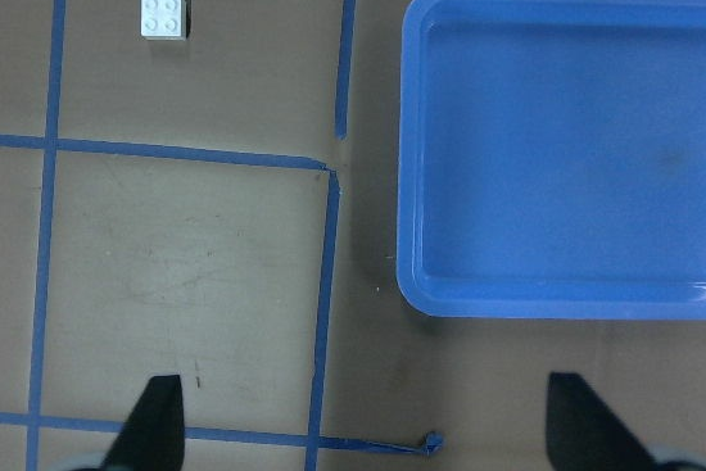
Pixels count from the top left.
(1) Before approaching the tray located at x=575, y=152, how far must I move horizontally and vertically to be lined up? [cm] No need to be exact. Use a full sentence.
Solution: The in-plane displacement between the gripper axis and the tray located at x=575, y=152 amounts to 20 cm to the right and 3 cm up.
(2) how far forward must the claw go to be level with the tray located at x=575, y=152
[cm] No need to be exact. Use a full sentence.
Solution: The axial distance from the jaws to the tray located at x=575, y=152 is 35 cm.
